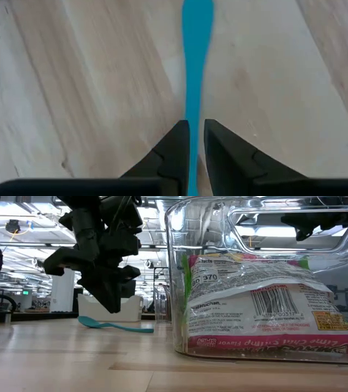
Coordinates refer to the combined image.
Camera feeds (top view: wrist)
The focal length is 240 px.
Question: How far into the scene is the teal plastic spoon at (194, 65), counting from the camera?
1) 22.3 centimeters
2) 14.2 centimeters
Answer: 2) 14.2 centimeters

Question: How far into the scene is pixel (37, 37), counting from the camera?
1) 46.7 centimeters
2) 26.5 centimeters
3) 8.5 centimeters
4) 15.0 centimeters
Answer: 4) 15.0 centimeters

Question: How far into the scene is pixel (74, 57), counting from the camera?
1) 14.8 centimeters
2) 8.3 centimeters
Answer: 1) 14.8 centimeters

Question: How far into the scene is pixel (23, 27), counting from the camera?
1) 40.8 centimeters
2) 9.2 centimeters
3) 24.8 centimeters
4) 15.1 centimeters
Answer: 4) 15.1 centimeters

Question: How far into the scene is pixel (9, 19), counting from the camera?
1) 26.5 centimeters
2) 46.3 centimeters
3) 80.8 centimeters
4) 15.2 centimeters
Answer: 4) 15.2 centimeters

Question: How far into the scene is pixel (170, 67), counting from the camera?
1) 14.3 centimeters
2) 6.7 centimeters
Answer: 1) 14.3 centimeters

